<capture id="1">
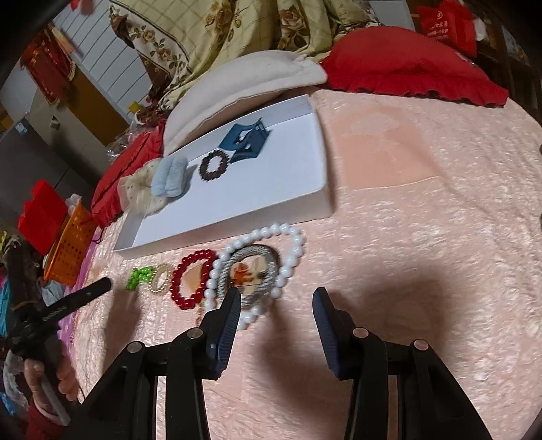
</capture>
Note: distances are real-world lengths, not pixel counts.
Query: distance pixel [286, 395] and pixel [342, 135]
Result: 10.1 inches
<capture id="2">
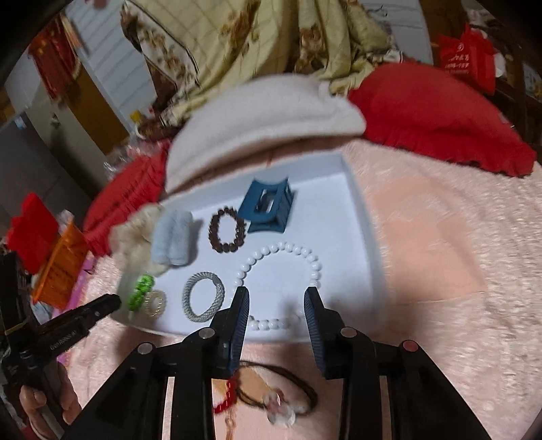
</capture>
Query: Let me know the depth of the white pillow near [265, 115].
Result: 11.1 inches
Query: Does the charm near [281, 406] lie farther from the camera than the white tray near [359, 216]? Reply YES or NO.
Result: NO
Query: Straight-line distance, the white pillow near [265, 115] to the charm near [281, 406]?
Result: 14.2 inches
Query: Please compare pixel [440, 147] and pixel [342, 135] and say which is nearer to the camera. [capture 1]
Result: pixel [440, 147]
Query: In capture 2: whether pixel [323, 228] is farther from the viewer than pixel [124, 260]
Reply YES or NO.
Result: NO
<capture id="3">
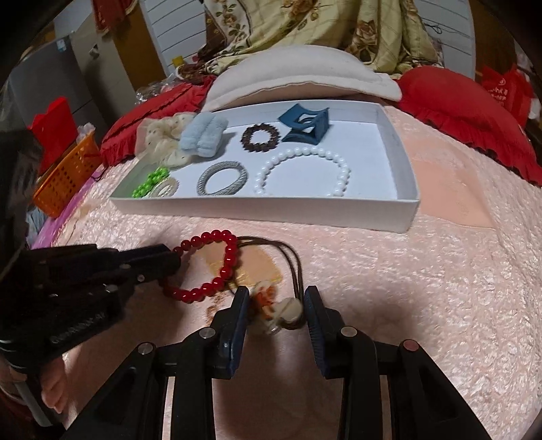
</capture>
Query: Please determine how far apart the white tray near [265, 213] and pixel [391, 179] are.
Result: 5.0 inches
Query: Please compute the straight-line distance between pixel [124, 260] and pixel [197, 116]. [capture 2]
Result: 12.6 inches
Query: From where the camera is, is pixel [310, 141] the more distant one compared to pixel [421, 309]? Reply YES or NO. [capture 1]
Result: YES
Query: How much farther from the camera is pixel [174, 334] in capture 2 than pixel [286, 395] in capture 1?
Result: 3.6 inches
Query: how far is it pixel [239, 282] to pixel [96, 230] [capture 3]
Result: 10.4 inches
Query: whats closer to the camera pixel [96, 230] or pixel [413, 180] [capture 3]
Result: pixel [413, 180]
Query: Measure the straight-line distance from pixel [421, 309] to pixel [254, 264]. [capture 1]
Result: 5.2 inches
